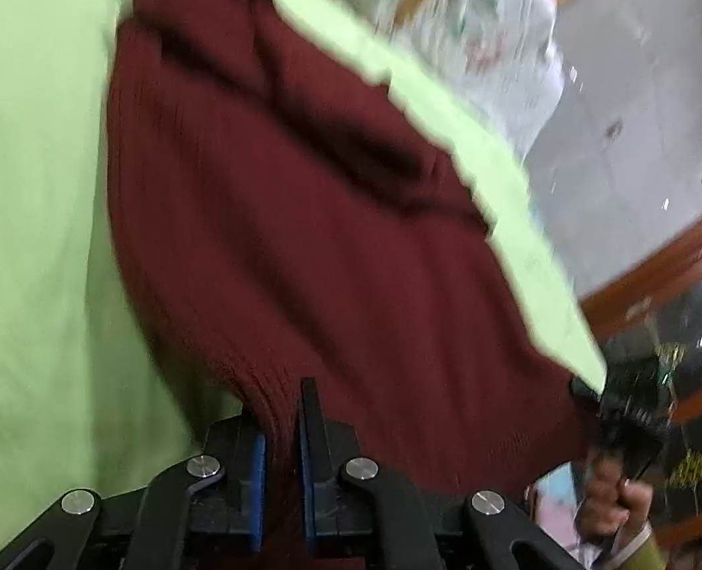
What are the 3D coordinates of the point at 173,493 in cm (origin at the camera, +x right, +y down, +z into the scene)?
(-3.2, 4.0, 6.4)

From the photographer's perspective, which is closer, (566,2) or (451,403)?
(451,403)

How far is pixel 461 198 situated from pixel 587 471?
0.350m

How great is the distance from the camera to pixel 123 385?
0.130m

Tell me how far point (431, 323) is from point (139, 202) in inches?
8.43

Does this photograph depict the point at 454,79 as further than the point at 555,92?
No

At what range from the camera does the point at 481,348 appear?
0.342 meters

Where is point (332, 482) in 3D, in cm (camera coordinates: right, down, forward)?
(-0.3, 4.0, 7.7)

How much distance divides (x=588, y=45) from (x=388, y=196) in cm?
140.2

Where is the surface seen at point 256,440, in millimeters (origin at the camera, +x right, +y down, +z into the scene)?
(-21, 37, 89)

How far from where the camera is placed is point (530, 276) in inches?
27.15

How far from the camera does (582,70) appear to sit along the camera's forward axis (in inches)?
48.20

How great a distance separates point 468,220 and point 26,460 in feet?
1.518

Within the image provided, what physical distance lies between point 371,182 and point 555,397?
27.2 cm

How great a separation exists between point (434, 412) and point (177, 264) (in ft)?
0.613

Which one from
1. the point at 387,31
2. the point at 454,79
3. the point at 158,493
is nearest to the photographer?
the point at 158,493

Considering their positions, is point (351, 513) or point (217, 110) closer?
point (351, 513)

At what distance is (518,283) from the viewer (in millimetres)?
607

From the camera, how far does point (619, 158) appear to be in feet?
5.354

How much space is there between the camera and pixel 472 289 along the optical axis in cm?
37.8

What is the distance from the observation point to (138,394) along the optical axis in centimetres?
13.3

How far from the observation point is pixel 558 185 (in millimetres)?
1773

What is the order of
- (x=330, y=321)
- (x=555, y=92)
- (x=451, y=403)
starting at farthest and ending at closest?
(x=555, y=92), (x=451, y=403), (x=330, y=321)
